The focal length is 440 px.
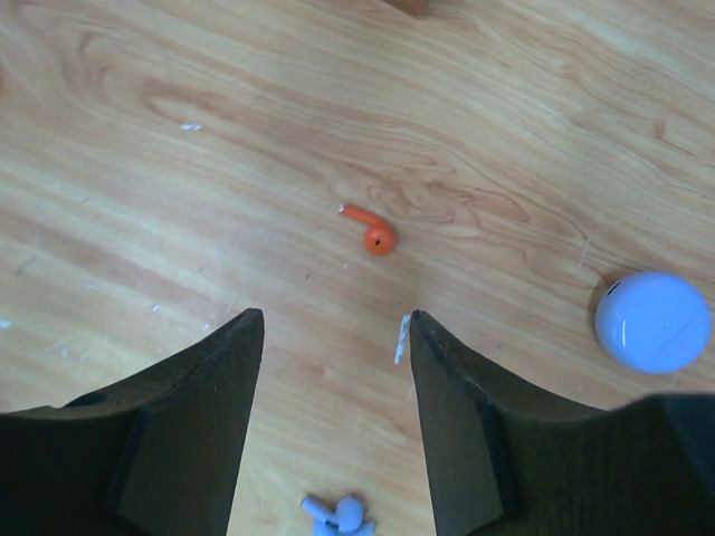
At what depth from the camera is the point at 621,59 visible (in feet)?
0.702

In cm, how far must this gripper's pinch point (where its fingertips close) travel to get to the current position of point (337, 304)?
8.0

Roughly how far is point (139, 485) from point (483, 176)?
20.0 cm

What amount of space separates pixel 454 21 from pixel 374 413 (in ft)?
0.676

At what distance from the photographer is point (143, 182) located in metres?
0.230

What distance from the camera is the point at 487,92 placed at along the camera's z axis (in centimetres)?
21.8

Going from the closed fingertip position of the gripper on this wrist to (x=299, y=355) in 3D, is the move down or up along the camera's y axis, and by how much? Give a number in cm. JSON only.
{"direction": "down", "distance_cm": 2.9}

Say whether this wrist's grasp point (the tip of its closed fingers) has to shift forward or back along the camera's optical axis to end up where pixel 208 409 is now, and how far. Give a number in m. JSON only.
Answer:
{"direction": "back", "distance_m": 0.054}

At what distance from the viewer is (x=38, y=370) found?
23.9 centimetres

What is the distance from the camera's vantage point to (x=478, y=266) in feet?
0.735

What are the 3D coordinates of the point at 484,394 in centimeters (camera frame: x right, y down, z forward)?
(2.4, 2.4, 7.9)

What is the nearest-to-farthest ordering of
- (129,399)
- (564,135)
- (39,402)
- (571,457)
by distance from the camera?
(571,457)
(129,399)
(564,135)
(39,402)

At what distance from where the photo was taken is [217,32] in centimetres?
22.3

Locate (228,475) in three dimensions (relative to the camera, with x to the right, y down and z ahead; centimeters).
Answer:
(-3.2, 5.4, 11.1)

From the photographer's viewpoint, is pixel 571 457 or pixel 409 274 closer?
pixel 571 457

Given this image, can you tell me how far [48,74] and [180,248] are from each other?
0.116 m

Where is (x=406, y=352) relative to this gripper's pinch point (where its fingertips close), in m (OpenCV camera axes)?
(0.034, 0.026, 0.080)

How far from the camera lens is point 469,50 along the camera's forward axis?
21.7 cm

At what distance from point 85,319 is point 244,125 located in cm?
13.7

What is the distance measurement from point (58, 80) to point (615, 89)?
288 millimetres

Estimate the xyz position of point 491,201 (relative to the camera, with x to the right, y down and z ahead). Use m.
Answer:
(0.070, -0.033, 0.222)

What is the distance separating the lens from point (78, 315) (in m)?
0.236

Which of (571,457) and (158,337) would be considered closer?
(571,457)

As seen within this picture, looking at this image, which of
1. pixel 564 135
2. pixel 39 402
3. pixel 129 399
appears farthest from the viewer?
pixel 39 402

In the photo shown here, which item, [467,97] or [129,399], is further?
[467,97]

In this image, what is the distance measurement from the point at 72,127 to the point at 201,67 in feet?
0.254

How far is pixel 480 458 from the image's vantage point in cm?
6.8
